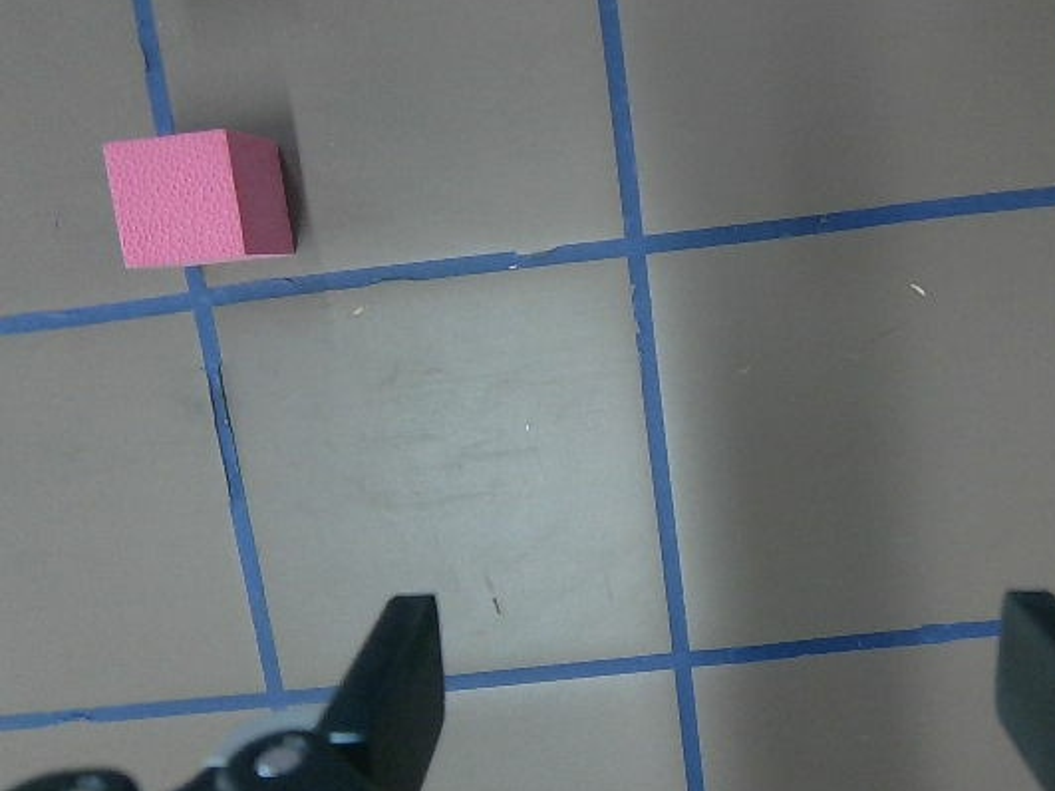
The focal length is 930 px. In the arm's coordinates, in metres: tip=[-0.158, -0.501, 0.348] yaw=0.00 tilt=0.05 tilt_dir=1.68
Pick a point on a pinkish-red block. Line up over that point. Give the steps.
Pinkish-red block: pixel (197, 199)
Where the gripper would land: (692, 353)
Gap right in the image: about -0.236 m
Gap up in the image: about 0.084 m
Image right, in the arm's axes = (cos(yaw), sin(yaw)) = (cos(0.00), sin(0.00)) = (1.000, 0.000)
Image up, in the arm's axes = (-sin(yaw), cos(yaw)) = (0.000, 1.000)
Move = gap right * image right + gap up * image up = -0.236 * (1.000, 0.000) + 0.084 * (0.000, 1.000) = (-0.236, 0.084) m
Goal = tip + move = (-0.158, -0.501) + (-0.236, 0.084) = (-0.394, -0.417) m
Length of the move = sqrt((-0.236)^2 + 0.084^2) = 0.251 m
Lined up before the move (within 0.02 m)? 0.251 >= 0.02, so no
